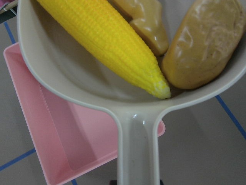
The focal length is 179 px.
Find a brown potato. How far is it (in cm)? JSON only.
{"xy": [203, 43], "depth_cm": 13.0}
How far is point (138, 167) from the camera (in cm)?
12.5
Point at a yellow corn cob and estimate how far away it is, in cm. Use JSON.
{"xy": [108, 43], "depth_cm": 15.1}
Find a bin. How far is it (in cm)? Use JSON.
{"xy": [35, 116], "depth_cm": 42.2}
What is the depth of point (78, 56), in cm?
18.8
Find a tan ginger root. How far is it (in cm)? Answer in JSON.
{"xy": [148, 21], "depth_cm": 16.1}
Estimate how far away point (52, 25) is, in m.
0.19
